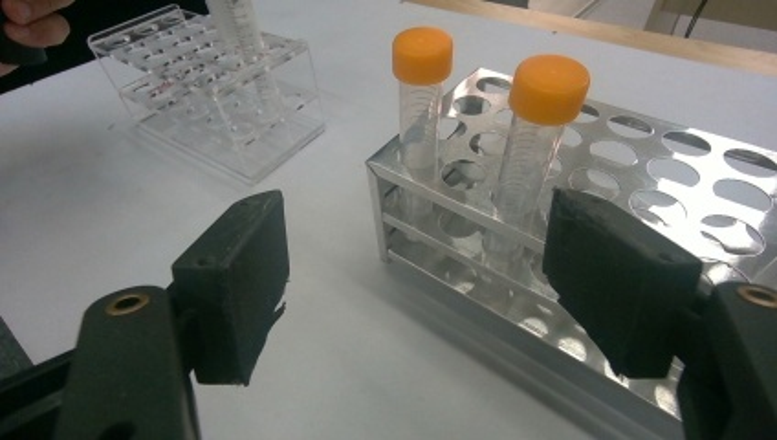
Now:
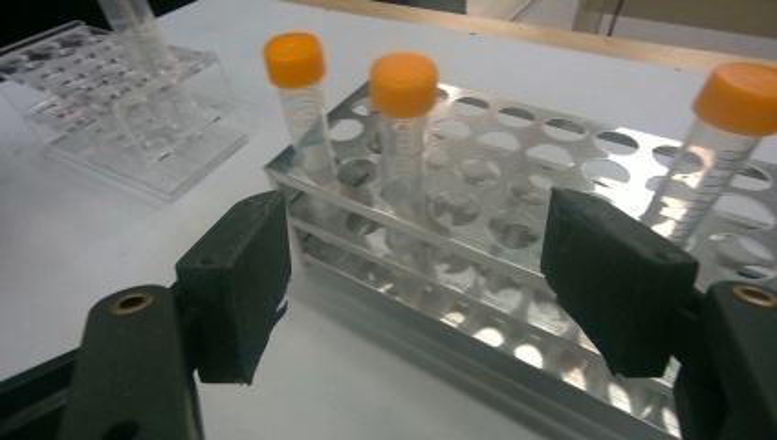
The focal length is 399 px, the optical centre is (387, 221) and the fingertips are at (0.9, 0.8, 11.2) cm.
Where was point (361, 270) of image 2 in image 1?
[444, 269]
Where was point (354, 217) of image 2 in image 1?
[456, 218]
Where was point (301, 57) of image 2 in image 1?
[431, 54]
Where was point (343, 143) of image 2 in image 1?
[447, 142]
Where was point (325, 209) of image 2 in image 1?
[419, 207]
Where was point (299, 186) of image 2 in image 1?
[399, 182]
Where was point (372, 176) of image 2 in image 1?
[478, 179]
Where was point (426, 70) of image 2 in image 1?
[578, 77]
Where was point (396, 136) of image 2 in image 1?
[517, 141]
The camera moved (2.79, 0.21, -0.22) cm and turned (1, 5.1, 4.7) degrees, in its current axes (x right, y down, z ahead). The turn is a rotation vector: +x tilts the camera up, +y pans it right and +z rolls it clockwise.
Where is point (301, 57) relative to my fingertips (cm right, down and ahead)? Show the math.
Match in image 1: (431, 54)
Lens distortion: small
With the camera's turn undone = (431, 54) rotated by (-1, -5.1, -4.7) degrees = (382, 61)
Parallax in x = 382 - 301 = 81 px
Pixels from centre = 382 - 387 = -5 px
Depth = (focal length * move right - pixels from centre * move ahead) / parallax = (399 * 2.79 - (-5) * (-0.22)) / 81 = (1113.21 - 1.1) / 81 = 1112.11 / 81 = 13.7 cm
Right of the camera = (x - centre x) * depth / focal length = (301 - 387) * 13.7 / 399 = -3.0 cm
Down from the camera = (y - centre y) * depth / focal length = (57 - 221) * 13.7 / 399 = -5.6 cm
From the fingertips = (right, down, depth) - fingertips = (-3.0, -5.6, 13.7) - (0.9, 0.8, 11.2) = (-3.9, -6.4, 2.5) cm
Between the fingers? no
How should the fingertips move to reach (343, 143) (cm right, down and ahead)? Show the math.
Match in image 1: (447, 142)
Lens distortion: small
With the camera's turn undone = (447, 142) rotated by (-1, -5.1, -4.7) degrees = (405, 147)
Parallax in x = 405 - 343 = 62 px
Pixels from centre = 405 - 387 = 18 px
Depth = (focal length * move right - pixels from centre * move ahead) / parallax = (399 * 2.79 - 18 * (-0.22)) / 62 = (1113.21 - (-3.96)) / 62 = 1117.17 / 62 = 18.0 cm
Right of the camera = (x - centre x) * depth / focal length = (343 - 387) * 18.0 / 399 = -2.0 cm
Down from the camera = (y - centre y) * depth / focal length = (143 - 221) * 18.0 / 399 = -3.5 cm
From the fingertips = (right, down, depth) - fingertips = (-2.0, -3.5, 18.0) - (0.9, 0.8, 11.2) = (-2.9, -4.3, 6.8) cm
Between the fingers? no
